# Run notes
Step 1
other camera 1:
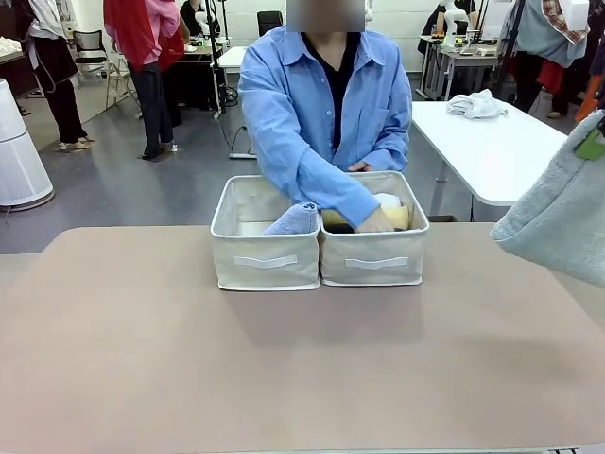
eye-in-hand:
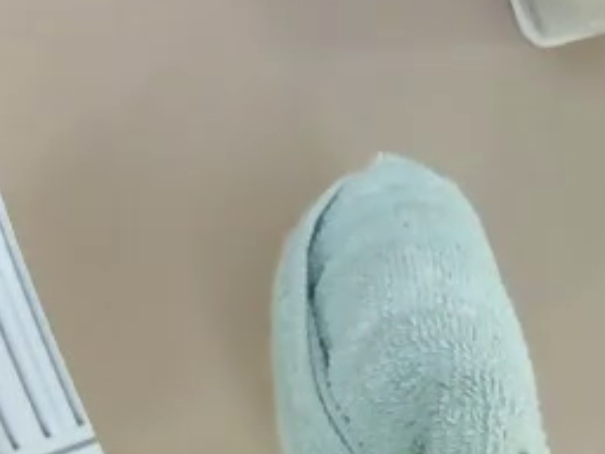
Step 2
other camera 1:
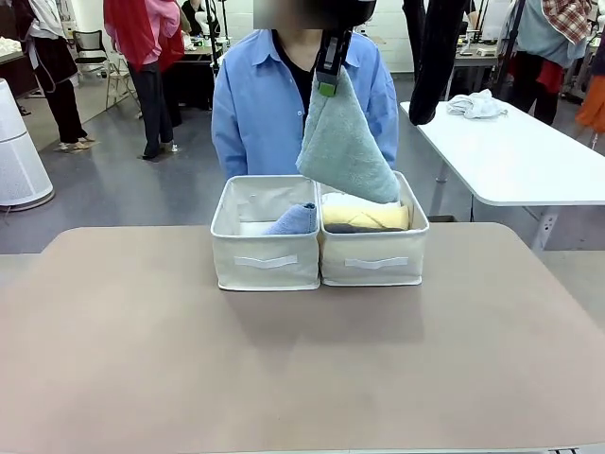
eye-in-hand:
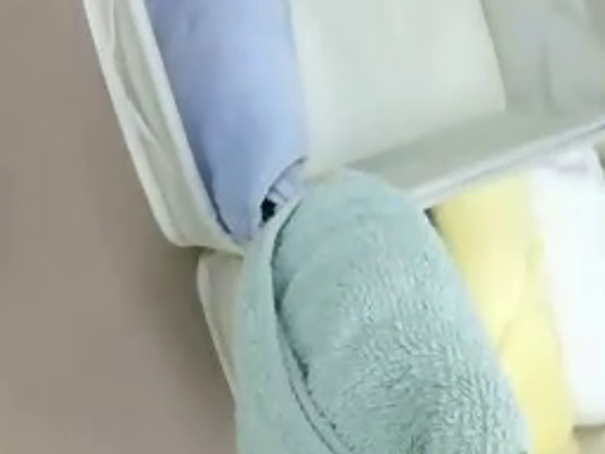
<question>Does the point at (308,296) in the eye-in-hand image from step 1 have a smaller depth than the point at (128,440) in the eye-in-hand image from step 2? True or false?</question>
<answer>True</answer>
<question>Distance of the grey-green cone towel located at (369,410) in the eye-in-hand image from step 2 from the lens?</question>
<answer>15.9 centimeters</answer>
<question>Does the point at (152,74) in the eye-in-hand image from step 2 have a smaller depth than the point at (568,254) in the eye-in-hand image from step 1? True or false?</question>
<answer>True</answer>
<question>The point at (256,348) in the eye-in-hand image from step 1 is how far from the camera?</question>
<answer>53.8 centimeters</answer>
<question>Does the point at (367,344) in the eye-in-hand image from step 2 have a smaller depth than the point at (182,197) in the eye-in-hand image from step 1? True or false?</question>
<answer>True</answer>
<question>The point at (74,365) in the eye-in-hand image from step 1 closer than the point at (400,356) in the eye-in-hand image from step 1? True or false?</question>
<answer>False</answer>
